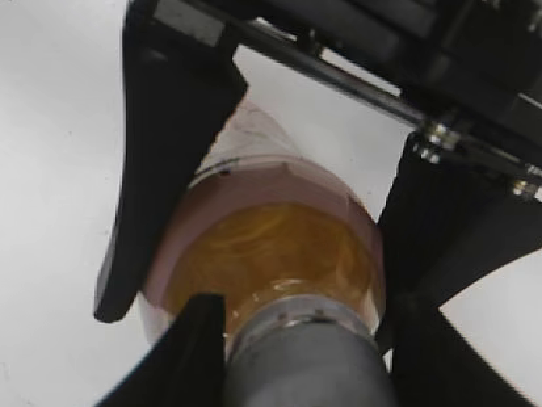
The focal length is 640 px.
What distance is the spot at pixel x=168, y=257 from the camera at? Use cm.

Approximately 14.9cm.

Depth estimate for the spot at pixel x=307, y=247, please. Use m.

Somewhere near 0.143m.

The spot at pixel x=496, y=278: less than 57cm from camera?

yes

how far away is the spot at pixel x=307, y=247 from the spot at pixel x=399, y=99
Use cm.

It comes to 4.3cm.

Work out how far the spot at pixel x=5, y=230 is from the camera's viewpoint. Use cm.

31.6cm or so.

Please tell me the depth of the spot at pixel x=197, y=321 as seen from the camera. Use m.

The spot at pixel x=197, y=321 sits about 0.107m away.

